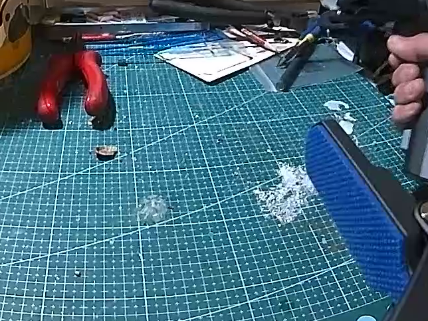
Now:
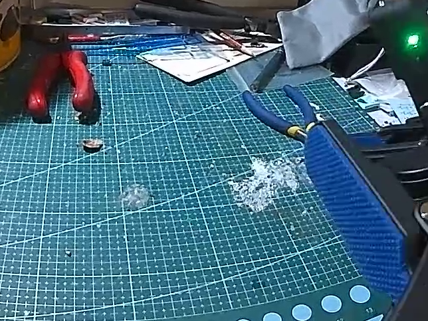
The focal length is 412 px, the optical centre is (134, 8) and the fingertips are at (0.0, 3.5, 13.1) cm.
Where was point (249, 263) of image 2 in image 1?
[277, 282]
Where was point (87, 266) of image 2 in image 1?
[98, 287]
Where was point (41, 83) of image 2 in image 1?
[52, 86]
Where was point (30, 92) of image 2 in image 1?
[40, 95]
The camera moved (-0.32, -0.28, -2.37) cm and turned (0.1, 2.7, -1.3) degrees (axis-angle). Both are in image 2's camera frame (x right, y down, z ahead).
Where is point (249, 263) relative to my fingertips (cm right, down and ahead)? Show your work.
Match in image 1: (277, 282)
Lens distortion: too large to triangulate
Depth: about 18.8 cm
Right of the camera: about 6.3 cm
Down from the camera: about 13.9 cm
From the fingertips = (right, down, depth) - fingertips = (6.3, 13.9, 18.8) - (0.0, 3.5, 13.1) = (6.3, 10.4, 5.7) cm
Would closing now pinch that exact spot? no
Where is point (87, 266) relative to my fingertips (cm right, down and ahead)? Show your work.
Match in image 1: (98, 287)
Lens distortion: too large to triangulate
Depth: about 18.8 cm
Right of the camera: about -2.5 cm
Down from the camera: about 13.8 cm
From the fingertips = (right, down, depth) - fingertips = (-2.5, 13.8, 18.8) - (0.0, 3.5, 13.1) = (-2.5, 10.3, 5.7) cm
Would closing now pinch that exact spot? no
